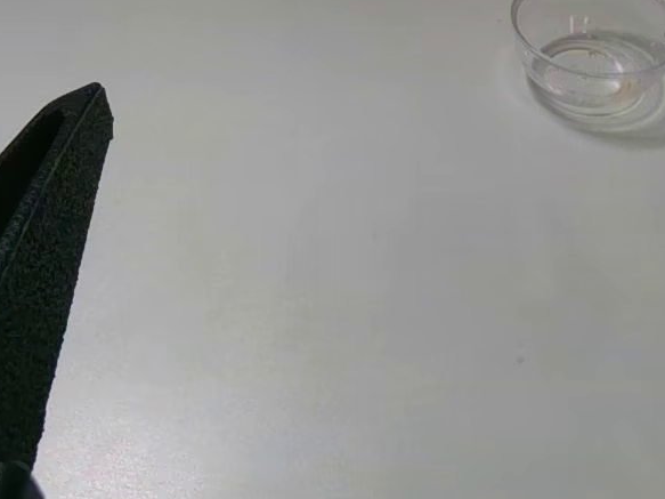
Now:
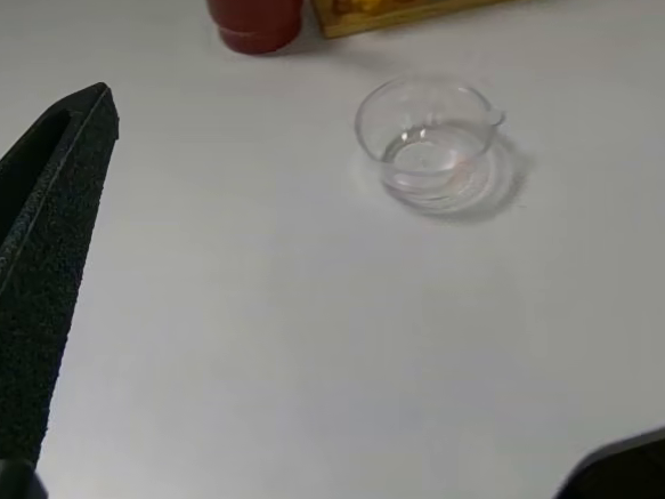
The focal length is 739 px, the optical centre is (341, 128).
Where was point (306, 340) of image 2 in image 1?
[415, 241]
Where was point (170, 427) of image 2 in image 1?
[241, 305]
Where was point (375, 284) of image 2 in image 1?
[507, 195]
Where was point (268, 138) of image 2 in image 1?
[401, 21]
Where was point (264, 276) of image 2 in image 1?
[375, 163]
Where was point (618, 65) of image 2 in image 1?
out of view
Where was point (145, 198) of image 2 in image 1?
[253, 60]
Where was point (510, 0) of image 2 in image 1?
out of view
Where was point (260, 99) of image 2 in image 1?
out of view
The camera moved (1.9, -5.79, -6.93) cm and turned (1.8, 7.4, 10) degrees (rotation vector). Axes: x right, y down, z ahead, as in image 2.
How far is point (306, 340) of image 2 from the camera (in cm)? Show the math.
Match in image 1: (415, 241)
Lens distortion: small
Corrected for the turn = (415, 241) rotated by (-1.8, -7.4, -10) degrees = (340, 258)
Parallax in y = 258 - 340 = -82 px
Pixels from centre = 258 - 128 = 130 px
Depth = (focal length · move down - pixels from centre · move ahead) / parallax = (739 · (-5.79) - 130 · (-6.93)) / (-82) = (-4278.81 - (-900.9)) / (-82) = -3377.91 / (-82) = 41.2 cm
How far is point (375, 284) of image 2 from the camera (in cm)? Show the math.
Match in image 1: (507, 195)
Lens distortion: small
Corrected for the turn = (507, 195) rotated by (-1.8, -7.4, -10) degrees = (421, 196)
Parallax in y = 196 - 284 = -88 px
Pixels from centre = 196 - 128 = 68 px
Depth = (focal length · move down - pixels from centre · move ahead) / parallax = (739 · (-5.79) - 68 · (-6.93)) / (-88) = (-4278.81 - (-471.24)) / (-88) = -3807.57 / (-88) = 43.3 cm
